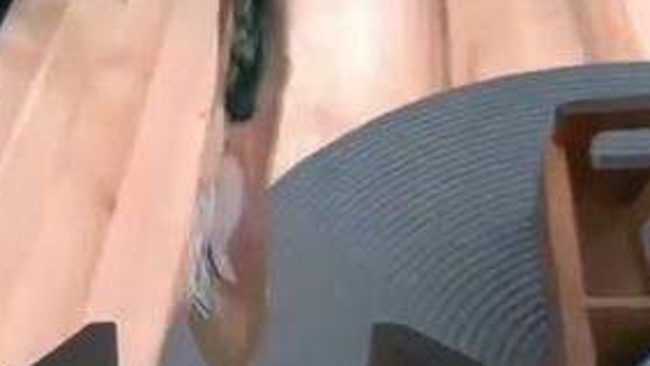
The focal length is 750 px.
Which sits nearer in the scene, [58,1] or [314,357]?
[314,357]

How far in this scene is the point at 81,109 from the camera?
473mm

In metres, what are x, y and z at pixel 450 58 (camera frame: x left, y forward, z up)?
(-0.067, 0.445, 0.069)

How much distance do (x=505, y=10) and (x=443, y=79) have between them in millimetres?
66

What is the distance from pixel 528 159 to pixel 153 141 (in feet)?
0.68

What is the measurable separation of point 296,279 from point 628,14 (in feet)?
0.79

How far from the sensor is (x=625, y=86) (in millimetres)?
406

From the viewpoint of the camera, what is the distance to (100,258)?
381 mm

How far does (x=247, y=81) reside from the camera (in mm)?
127

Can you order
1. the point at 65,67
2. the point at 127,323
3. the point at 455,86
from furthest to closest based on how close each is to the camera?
the point at 65,67 > the point at 455,86 > the point at 127,323

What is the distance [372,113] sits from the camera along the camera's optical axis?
0.42 meters

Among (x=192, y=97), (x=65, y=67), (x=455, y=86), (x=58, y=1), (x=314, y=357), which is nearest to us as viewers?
(x=314, y=357)

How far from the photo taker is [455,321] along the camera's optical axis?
12.84 inches

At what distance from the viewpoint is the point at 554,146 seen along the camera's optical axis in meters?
0.32

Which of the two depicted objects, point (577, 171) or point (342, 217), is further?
point (342, 217)

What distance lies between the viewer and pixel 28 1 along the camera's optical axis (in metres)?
0.58

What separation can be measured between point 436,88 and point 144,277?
19.0 cm

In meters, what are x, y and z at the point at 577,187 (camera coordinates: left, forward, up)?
(-0.101, 0.332, -0.003)

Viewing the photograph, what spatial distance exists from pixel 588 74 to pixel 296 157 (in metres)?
0.15

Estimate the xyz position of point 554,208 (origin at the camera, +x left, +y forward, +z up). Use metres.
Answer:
(-0.083, 0.299, -0.010)

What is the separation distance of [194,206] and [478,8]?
0.21 metres

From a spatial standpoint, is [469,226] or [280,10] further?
[469,226]

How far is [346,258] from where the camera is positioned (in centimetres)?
35.6
